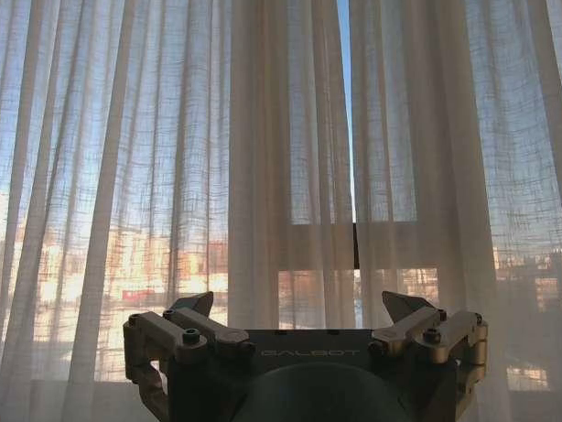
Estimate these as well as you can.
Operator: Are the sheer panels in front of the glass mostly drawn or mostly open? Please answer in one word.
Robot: Drawn
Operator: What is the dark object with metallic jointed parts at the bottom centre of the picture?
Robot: A robotic gripper
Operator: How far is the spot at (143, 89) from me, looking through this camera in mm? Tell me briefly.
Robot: Measured from the camera, the spot at (143, 89) is 863 mm away.
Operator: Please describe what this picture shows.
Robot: A dark robotic gripper with two metallic fingers is seen in front of a window covered by sheer, pale curtains, through which sunlit buildings and a blue sky are faintly visible.
